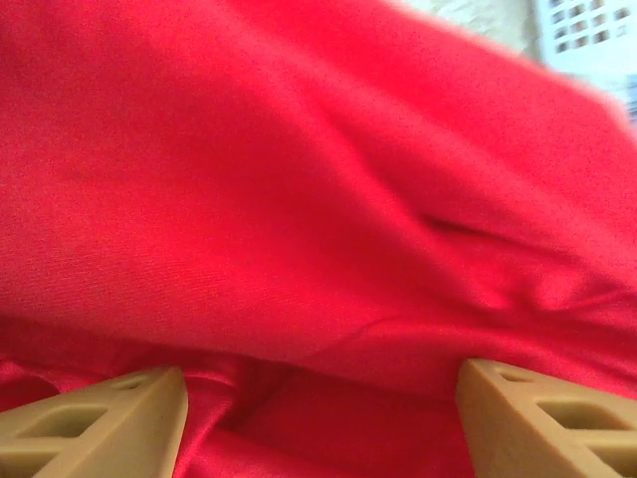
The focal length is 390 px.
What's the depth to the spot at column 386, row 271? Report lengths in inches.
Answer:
The spot at column 386, row 271 sits about 3.6 inches away.
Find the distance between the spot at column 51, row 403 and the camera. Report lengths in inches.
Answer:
Maybe 2.8 inches.
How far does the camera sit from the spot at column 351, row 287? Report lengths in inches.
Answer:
3.7 inches.
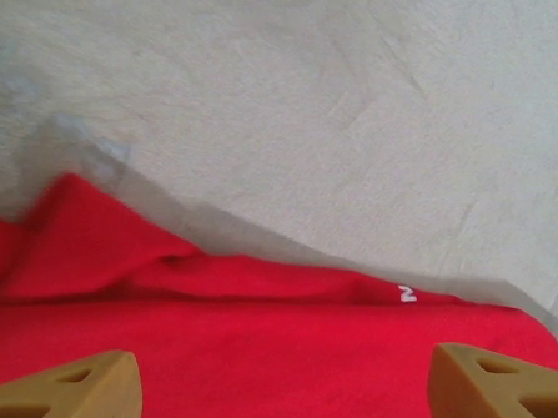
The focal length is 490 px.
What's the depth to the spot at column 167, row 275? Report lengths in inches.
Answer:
The spot at column 167, row 275 sits about 5.3 inches away.
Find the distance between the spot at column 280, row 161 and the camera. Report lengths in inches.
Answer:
Maybe 5.9 inches.
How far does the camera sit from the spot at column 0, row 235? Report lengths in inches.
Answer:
4.3 inches.
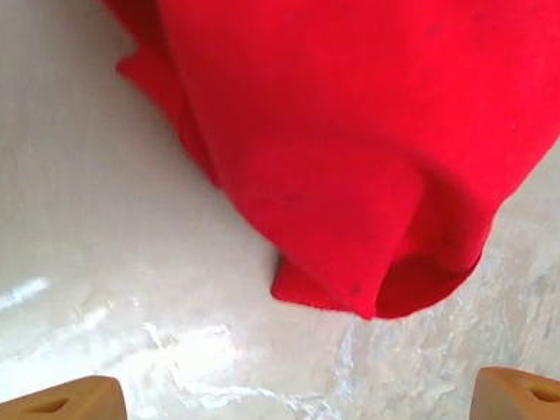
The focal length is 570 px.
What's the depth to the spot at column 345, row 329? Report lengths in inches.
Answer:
The spot at column 345, row 329 sits about 8.4 inches away.
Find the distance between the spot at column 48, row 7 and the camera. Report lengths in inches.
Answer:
Maybe 5.7 inches.
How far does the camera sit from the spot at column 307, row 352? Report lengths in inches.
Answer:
8.0 inches.
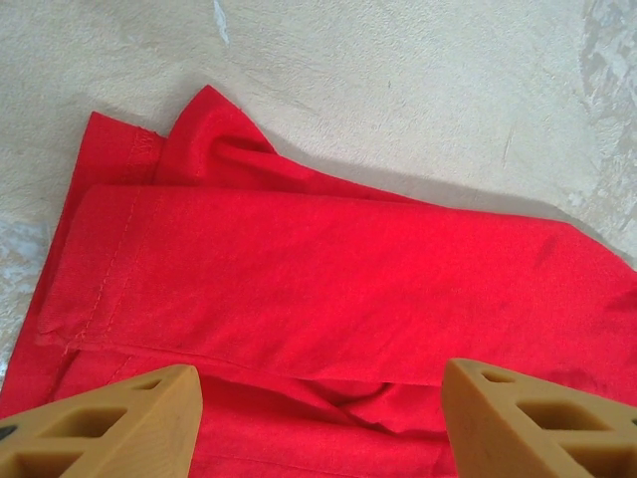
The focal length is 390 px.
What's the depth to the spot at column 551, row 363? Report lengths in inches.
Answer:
The spot at column 551, row 363 sits about 11.0 inches away.
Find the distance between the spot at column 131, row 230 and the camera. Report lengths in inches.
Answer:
Maybe 5.2 inches.
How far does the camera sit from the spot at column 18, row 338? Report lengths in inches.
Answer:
5.1 inches.
